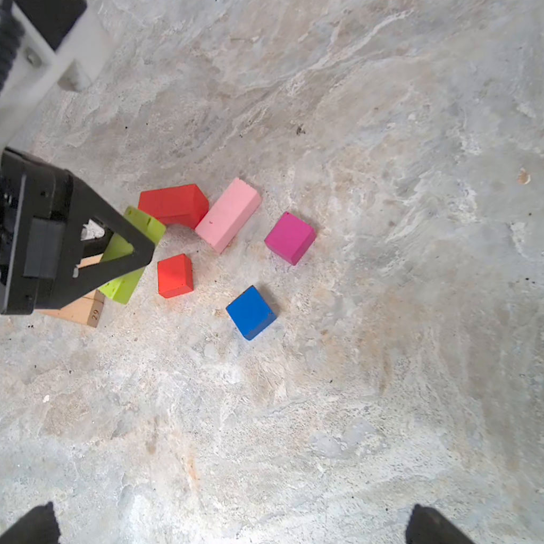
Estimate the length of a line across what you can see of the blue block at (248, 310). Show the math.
Actual size ≈ 3.2 cm
Opposite edges: (237, 297), (263, 328)
Size in pixels = √((263 − 237)² + (328 − 297)²) = 40 px
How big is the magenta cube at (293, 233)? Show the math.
Actual size ≈ 3.3 cm
Opposite edges: (278, 255), (303, 221)
Size in pixels = √((303 − 278)² + (255 − 221)²) = 42 px
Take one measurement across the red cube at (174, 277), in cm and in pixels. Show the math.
Actual size ≈ 3.4 cm
Opposite edges: (173, 257), (176, 295)
Size in pixels = √((176 − 173)² + (295 − 257)²) = 38 px
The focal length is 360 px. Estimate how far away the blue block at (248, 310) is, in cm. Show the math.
Distance = focal length × actual size ÷ size in pixels = 360 × 3.2 ÷ 40 = 28.8 cm
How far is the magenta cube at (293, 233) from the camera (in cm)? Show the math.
Distance = focal length × actual size ÷ size in pixels = 360 × 3.3 ÷ 42 = 28.3 cm
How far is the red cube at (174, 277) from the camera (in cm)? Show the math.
Distance = focal length × actual size ÷ size in pixels = 360 × 3.4 ÷ 38 = 32.2 cm
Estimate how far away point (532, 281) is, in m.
0.235
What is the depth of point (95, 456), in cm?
33.2
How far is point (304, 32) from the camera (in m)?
0.356
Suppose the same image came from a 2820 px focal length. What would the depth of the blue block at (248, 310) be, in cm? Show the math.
Distance = focal length × actual size ÷ size in pixels = 2820 × 3.2 ÷ 40 = 225.6 cm
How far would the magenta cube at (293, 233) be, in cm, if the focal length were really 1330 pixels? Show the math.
Distance = focal length × actual size ÷ size in pixels = 1330 × 3.3 ÷ 42 = 104.5 cm
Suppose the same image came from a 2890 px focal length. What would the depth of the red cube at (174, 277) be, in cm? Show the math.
Distance = focal length × actual size ÷ size in pixels = 2890 × 3.4 ÷ 38 = 258.6 cm
